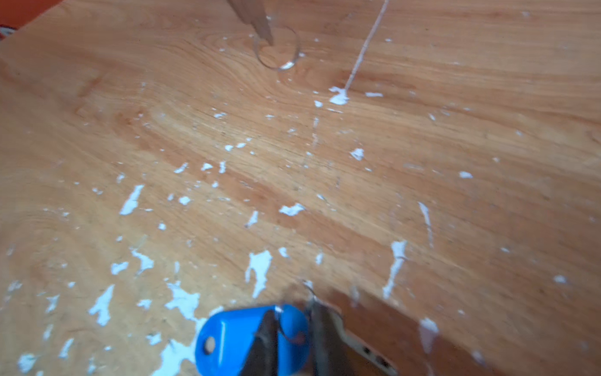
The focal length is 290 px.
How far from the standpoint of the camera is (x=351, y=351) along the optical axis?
0.111 m

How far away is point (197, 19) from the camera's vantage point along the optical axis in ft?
0.957

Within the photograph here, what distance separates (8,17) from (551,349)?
73.7 centimetres

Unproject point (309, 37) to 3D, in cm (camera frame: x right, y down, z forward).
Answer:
(0.7, -11.4, 22.3)

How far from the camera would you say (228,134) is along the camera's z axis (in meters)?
0.187

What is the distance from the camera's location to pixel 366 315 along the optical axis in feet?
0.381

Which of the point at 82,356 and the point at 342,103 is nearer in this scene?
the point at 82,356

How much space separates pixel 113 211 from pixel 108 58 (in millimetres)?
204

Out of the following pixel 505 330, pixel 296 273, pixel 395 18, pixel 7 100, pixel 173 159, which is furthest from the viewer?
pixel 7 100

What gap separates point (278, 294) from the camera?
0.128m

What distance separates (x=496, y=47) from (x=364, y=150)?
0.105 metres

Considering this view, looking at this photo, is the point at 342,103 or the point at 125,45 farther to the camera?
the point at 125,45

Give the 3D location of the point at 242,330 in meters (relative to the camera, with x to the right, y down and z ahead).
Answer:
(-0.022, 0.050, 0.117)

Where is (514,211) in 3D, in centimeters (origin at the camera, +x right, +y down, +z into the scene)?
(8.8, 0.9, 12.1)

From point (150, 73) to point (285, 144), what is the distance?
0.171 metres

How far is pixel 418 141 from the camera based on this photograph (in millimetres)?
149

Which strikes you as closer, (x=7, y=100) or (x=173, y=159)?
(x=173, y=159)

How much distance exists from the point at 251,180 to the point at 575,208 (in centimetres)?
14.3

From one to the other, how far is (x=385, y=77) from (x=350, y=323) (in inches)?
5.31

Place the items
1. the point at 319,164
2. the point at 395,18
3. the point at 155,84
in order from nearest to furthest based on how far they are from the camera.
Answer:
the point at 319,164 < the point at 395,18 < the point at 155,84

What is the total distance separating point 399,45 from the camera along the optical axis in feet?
0.628

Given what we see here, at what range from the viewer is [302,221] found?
0.466 feet

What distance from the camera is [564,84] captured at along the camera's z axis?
0.145 metres
